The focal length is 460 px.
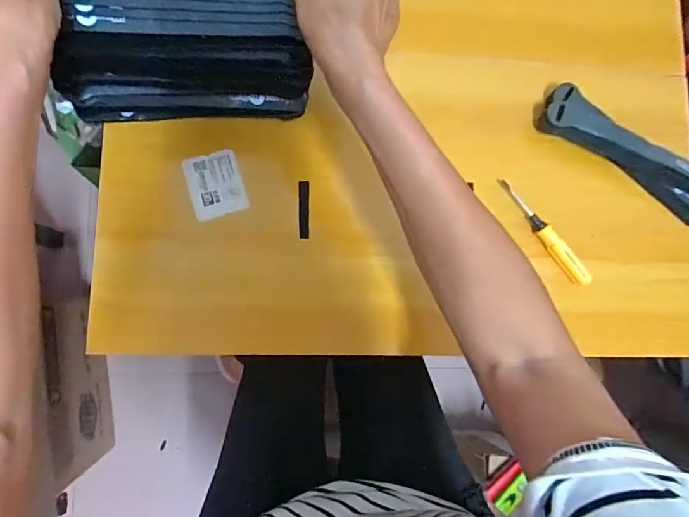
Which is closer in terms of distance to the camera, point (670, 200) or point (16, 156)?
point (16, 156)

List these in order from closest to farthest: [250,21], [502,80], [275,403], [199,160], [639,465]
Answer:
1. [639,465]
2. [250,21]
3. [199,160]
4. [502,80]
5. [275,403]

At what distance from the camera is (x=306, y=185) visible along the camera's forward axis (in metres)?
0.426

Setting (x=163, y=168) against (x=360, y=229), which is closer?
(x=163, y=168)

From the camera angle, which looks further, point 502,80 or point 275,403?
point 275,403

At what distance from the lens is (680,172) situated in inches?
18.51

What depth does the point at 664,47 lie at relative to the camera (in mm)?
534

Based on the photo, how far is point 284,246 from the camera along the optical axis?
1.724ft

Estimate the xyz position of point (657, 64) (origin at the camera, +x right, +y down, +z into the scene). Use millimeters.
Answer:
(352, -218, 540)

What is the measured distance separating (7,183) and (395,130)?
0.223 metres

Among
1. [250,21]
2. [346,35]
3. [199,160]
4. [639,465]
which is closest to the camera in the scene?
[639,465]

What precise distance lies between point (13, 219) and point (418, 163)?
0.773 ft

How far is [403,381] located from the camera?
0.554 m

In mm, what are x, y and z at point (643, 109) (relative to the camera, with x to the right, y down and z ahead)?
(344, -172, 552)

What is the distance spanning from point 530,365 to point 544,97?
1.026 feet

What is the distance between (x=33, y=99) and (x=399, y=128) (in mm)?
212

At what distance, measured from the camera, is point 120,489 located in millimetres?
816

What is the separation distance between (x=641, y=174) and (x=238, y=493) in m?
0.549

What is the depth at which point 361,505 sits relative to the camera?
0.430m

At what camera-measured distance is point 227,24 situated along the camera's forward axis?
313mm

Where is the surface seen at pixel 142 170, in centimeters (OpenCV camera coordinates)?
(-19.1, -8.3, 41.9)

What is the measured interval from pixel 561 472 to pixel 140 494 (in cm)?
83.1

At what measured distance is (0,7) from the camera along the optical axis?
0.739ft
